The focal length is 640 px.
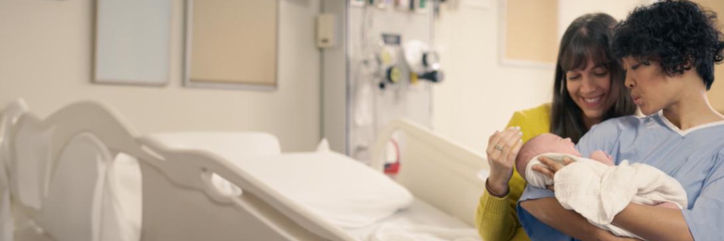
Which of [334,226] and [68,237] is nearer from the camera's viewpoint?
[334,226]

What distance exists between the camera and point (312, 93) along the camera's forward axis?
325 cm

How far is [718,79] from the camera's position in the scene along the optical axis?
4202 mm

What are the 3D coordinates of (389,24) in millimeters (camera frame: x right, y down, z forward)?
(141, -493, 3281)

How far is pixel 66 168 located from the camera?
6.37 ft

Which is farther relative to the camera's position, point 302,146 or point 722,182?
point 302,146

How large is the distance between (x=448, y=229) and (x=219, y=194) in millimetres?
971

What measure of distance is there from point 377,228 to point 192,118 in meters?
1.18

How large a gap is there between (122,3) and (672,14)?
2222 mm

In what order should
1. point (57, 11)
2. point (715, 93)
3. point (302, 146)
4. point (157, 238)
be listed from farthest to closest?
point (715, 93), point (302, 146), point (57, 11), point (157, 238)

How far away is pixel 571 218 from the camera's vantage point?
1.05 m

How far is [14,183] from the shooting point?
2251 millimetres

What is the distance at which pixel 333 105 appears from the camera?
10.4 ft

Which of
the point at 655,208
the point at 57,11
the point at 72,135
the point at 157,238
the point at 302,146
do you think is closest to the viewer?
the point at 655,208

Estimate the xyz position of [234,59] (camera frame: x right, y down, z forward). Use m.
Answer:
(-0.59, -0.28, 2.95)

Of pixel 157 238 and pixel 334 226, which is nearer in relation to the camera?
pixel 334 226

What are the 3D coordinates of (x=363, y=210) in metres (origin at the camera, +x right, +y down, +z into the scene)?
(0.01, 0.30, 2.14)

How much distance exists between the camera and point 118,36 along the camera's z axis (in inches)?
104

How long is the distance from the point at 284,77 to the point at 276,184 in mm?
1097

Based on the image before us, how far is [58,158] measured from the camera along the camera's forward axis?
2.01m

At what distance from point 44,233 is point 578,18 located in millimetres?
1840

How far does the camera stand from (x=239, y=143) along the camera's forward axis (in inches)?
105

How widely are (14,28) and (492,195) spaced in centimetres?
208
